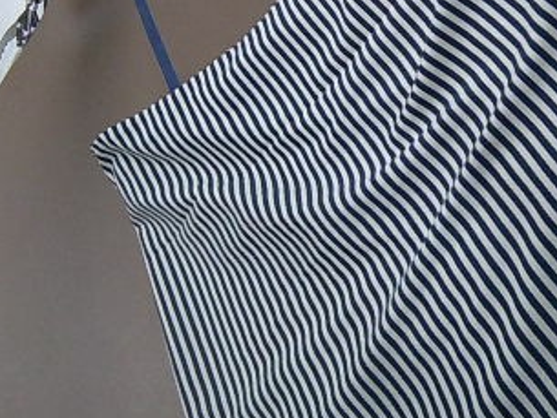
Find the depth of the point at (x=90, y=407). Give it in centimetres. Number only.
56.4
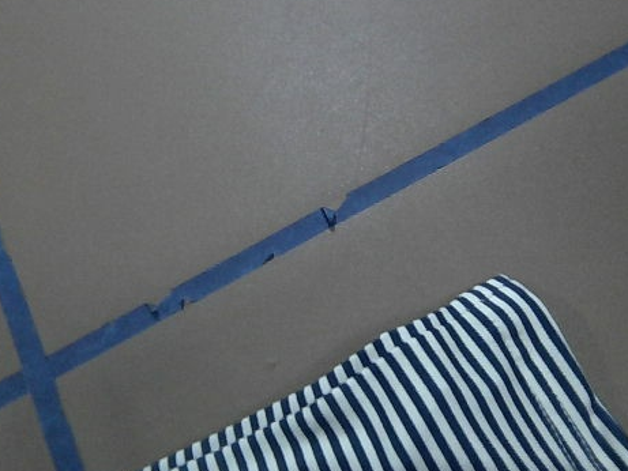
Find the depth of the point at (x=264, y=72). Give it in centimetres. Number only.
28.8
